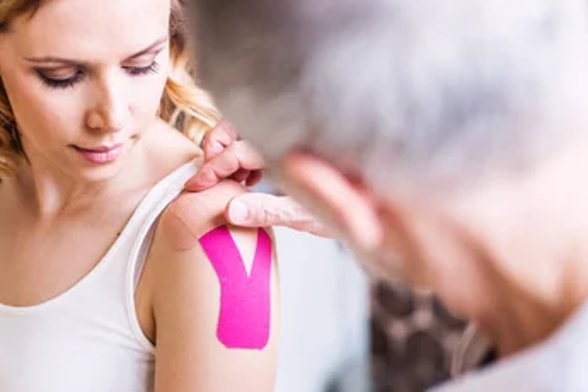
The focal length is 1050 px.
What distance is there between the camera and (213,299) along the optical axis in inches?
39.0

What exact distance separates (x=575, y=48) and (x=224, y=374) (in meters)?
0.50

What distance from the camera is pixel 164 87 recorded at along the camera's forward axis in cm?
114

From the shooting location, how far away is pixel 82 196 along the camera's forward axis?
119 cm

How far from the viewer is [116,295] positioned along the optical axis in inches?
42.5

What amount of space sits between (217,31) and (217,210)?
400mm

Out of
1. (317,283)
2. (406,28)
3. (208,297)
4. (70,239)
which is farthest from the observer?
(317,283)

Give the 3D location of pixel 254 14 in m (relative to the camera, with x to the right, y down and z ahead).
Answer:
(-0.02, -0.11, 0.61)

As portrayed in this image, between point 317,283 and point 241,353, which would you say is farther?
point 317,283

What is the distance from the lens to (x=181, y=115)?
1.27 metres

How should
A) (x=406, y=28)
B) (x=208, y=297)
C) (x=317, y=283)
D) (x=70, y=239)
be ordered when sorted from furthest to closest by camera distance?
1. (x=317, y=283)
2. (x=70, y=239)
3. (x=208, y=297)
4. (x=406, y=28)

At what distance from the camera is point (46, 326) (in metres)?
1.11

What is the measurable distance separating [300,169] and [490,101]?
12 cm

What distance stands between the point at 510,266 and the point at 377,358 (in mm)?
2233

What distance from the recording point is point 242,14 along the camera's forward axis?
62cm

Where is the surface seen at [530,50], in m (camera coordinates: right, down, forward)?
(0.14, -0.08, 0.60)

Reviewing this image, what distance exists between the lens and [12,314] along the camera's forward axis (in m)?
1.14

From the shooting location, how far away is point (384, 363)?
9.30 feet

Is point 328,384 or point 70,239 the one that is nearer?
point 70,239

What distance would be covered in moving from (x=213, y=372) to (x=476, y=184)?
44 cm

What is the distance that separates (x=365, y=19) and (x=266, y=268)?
1.56 ft

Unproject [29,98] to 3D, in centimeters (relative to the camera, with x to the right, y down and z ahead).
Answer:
(-27, -10, 105)
